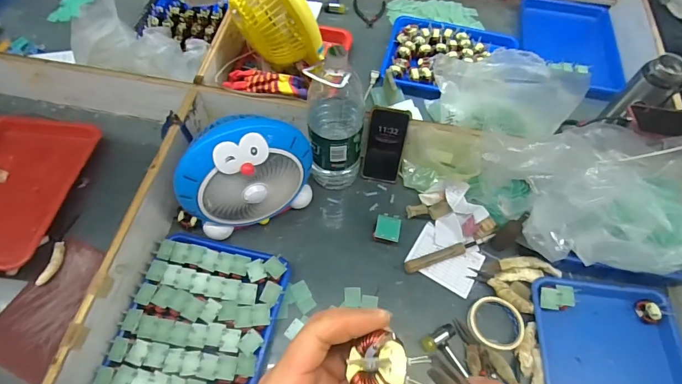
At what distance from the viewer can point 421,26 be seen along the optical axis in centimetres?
107.0

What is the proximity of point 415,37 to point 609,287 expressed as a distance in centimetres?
73.2

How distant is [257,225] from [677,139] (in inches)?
31.44

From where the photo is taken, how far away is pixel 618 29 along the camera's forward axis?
1068mm

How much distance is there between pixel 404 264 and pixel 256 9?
0.60 meters

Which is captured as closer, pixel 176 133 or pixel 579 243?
pixel 579 243

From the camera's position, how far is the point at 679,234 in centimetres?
69.7

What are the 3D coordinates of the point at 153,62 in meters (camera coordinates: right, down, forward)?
(-0.391, -0.269, 0.834)

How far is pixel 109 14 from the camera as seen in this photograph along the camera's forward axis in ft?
2.68

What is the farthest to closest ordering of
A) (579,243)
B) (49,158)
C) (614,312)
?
(49,158) > (614,312) > (579,243)

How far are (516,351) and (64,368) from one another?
0.71m

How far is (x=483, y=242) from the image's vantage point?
78.5cm

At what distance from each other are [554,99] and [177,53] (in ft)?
2.62

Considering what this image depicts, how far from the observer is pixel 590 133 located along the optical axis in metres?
0.79

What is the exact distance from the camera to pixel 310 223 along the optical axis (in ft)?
2.75

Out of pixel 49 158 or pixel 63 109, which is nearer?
pixel 49 158

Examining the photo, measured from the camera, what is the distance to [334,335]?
0.25m

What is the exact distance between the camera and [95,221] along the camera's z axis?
836mm

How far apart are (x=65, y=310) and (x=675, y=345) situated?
3.558 feet

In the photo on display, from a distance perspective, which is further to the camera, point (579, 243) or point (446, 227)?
point (446, 227)

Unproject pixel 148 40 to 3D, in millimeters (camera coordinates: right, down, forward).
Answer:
(-403, -316, 840)

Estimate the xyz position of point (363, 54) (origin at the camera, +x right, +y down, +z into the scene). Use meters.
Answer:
(0.061, -0.370, 1.070)

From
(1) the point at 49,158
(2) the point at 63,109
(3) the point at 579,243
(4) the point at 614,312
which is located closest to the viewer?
(3) the point at 579,243
